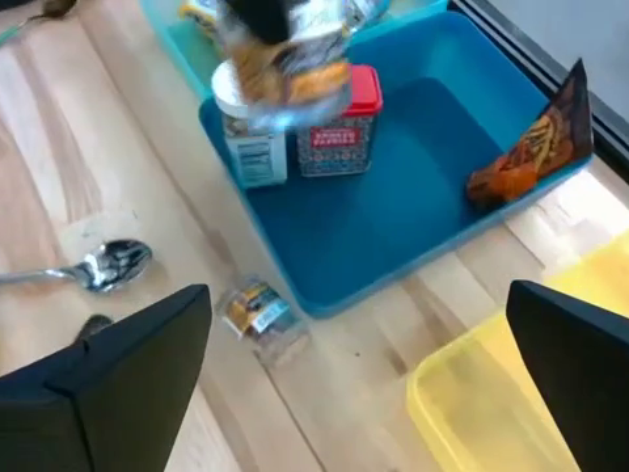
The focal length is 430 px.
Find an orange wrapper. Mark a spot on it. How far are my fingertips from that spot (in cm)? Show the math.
Where the fingertips would meet: pixel (370, 306), depth ≈ 10.9 cm
Orange wrapper: pixel (530, 144), depth ≈ 31.4 cm
Forward = object depth − fingertip depth = 31.4 − 10.9 = 20.5 cm
Right of the fingertips ≈ 13.8 cm
Down from the fingertips ≈ -8.4 cm
Straight-line distance = √(forward² + right² + down²) = √(20.5² + 13.8² + (-8.4)²) = 26.1 cm
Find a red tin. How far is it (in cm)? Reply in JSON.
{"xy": [341, 129], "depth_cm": 32.1}
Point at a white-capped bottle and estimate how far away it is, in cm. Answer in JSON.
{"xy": [250, 150], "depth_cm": 31.0}
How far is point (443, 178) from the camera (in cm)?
38.1
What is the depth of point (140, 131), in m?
0.39
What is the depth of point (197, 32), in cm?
43.7
